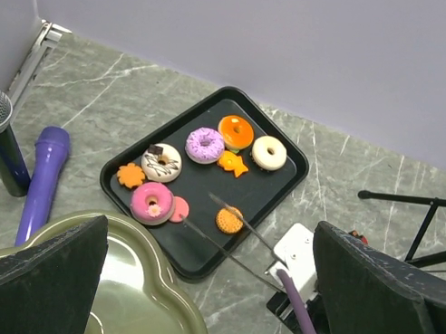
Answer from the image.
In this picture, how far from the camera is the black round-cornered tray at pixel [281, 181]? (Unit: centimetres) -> Around 68.7 cm.
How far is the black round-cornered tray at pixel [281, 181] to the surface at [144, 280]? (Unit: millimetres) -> Around 443 mm.
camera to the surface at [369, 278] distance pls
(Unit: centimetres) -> Around 8.9 cm.
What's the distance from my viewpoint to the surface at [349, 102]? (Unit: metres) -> Around 0.729 m.
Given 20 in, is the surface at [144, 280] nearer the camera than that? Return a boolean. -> True
